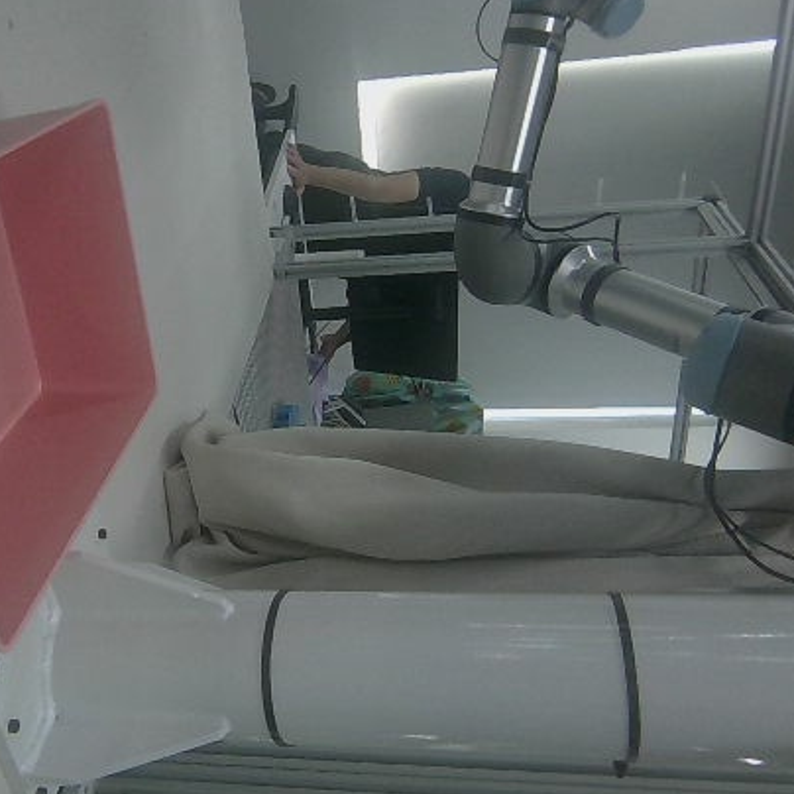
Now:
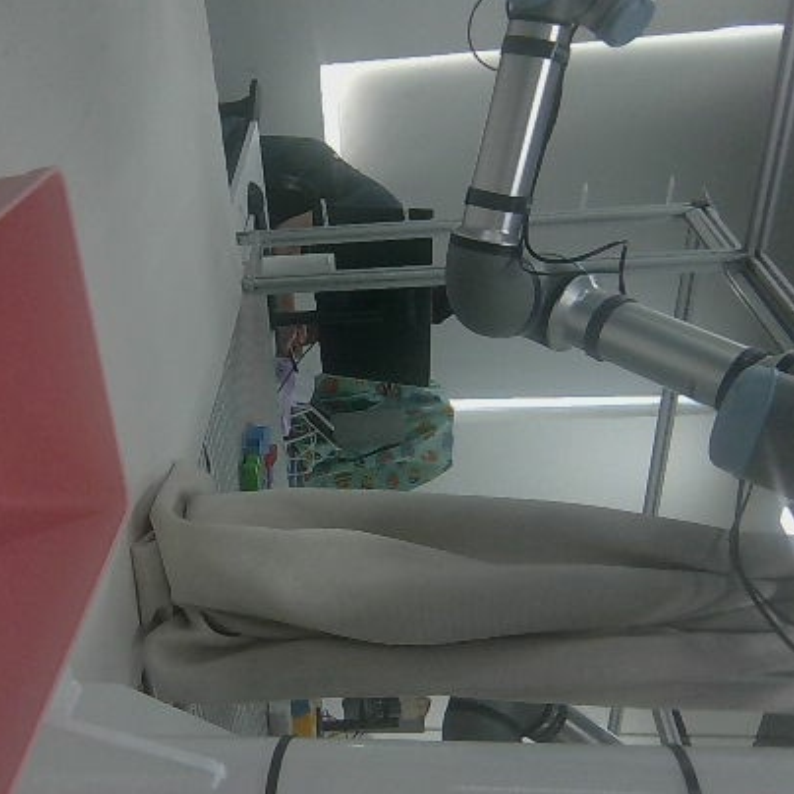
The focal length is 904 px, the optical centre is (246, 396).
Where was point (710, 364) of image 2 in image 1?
[693, 321]
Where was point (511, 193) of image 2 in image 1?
[513, 170]
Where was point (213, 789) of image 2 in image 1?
[223, 620]
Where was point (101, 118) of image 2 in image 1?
[142, 95]
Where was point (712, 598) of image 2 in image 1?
[686, 525]
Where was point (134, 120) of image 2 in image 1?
[172, 102]
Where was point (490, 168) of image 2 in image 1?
[493, 147]
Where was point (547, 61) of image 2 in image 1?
[543, 50]
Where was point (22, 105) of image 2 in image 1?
[76, 72]
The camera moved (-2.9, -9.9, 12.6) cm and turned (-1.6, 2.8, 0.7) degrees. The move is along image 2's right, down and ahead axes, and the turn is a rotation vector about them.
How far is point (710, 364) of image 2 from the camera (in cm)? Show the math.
Same point in image 1: (693, 321)
Lens distortion: small
Without the rotation = (693, 321) rotated by (1.6, -2.8, -0.7) degrees = (639, 292)
Parallax in y = 292 − 364 = -72 px
Pixels from centre = 292 − 396 = -104 px
Depth = (focal length × move down − pixels from centre × move ahead) ÷ parallax = (904 × (-9.9) − (-104) × 12.6) ÷ (-72) = (-8949.6 − (-1310.4)) ÷ (-72) = -7639.2 ÷ (-72) = 106.1 cm
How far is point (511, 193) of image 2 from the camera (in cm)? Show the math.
Same point in image 1: (513, 170)
Lens distortion: small
Without the rotation = (513, 170) rotated by (1.6, -2.8, -0.7) degrees = (464, 143)
Parallax in y = 143 − 193 = -50 px
Pixels from centre = 143 − 396 = -253 px
Depth = (focal length × move down − pixels from centre × move ahead) ÷ parallax = (904 × (-9.9) − (-253) × 12.6) ÷ (-50) = (-8949.6 − (-3187.8)) ÷ (-50) = -5761.8 ÷ (-50) = 115.2 cm
